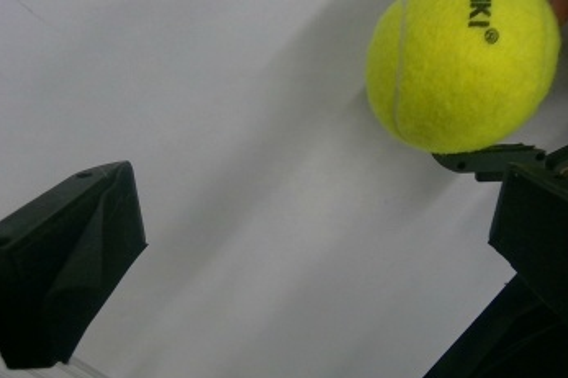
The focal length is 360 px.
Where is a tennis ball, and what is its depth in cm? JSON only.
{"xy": [464, 53], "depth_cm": 10.8}
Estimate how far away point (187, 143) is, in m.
0.177
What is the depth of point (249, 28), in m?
0.172
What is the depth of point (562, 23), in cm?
16.3
